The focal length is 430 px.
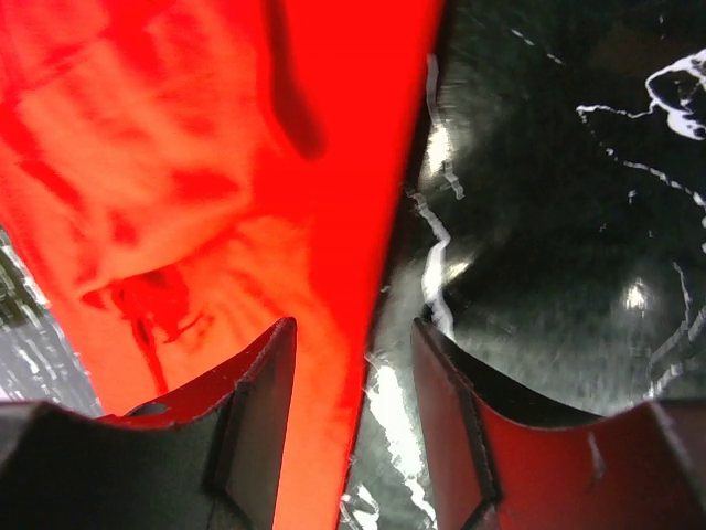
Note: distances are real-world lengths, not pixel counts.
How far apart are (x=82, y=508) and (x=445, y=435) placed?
0.233ft

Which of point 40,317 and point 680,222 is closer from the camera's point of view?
point 680,222

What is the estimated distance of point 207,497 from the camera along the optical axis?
0.208ft

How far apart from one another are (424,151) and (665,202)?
2.33 inches

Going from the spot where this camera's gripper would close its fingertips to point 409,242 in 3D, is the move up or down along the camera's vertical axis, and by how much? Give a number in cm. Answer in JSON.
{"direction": "up", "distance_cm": 2.8}

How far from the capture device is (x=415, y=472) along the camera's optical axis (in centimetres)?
20.1

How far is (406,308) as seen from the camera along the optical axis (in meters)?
0.154

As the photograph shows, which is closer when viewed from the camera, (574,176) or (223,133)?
(574,176)

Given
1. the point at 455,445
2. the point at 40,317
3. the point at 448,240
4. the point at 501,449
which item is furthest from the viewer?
the point at 40,317

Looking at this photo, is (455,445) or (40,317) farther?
(40,317)

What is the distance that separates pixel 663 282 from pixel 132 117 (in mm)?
172

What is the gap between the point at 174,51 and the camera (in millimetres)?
133

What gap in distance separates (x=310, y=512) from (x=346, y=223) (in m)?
0.219

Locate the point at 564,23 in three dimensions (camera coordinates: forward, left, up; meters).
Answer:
(0.090, -0.044, 0.052)

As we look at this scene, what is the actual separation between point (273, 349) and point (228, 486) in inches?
1.69

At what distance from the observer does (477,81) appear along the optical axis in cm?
10.5

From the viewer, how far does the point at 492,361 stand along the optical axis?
14.6 centimetres

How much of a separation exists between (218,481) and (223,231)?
113mm

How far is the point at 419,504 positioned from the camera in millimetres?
213

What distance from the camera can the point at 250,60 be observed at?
123mm

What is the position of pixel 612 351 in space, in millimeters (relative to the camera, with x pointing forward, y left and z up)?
(121, -72, -23)

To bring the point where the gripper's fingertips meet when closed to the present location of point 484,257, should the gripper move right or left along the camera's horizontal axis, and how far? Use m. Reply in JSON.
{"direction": "right", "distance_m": 0.039}

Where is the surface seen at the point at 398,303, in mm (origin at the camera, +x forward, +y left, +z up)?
(154, -15, -12)

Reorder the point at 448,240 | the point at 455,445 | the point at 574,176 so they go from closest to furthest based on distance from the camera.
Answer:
the point at 455,445 → the point at 574,176 → the point at 448,240

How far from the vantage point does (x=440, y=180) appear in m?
0.122

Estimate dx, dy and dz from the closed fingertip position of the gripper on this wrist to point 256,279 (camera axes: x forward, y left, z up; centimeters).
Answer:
(2.7, 3.9, 1.5)

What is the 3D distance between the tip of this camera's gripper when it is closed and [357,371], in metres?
0.043
